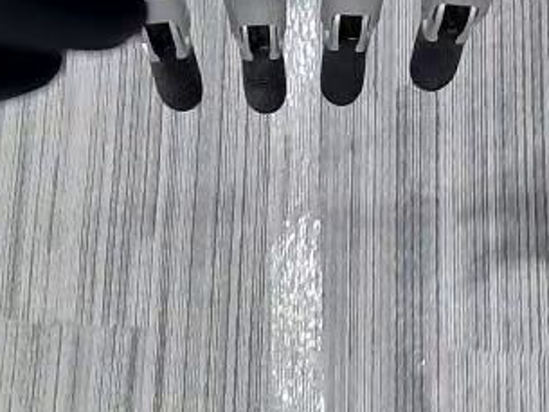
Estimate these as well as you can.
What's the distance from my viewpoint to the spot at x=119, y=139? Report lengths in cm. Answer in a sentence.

The estimated depth of the spot at x=119, y=139 from the camera is 66.2 centimeters.

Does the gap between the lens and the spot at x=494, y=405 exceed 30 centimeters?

yes

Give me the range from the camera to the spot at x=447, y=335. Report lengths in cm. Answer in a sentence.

In this image, the depth of the spot at x=447, y=335 is roughly 55.6 centimeters.

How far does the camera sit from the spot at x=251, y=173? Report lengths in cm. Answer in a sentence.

Measured from the camera, the spot at x=251, y=173 is 61.2 centimeters away.

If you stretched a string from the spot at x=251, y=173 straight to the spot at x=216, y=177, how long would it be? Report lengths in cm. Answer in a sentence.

A straight line from the spot at x=251, y=173 to the spot at x=216, y=177 would be 4.2 centimeters long.

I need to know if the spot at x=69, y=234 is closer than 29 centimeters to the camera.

no

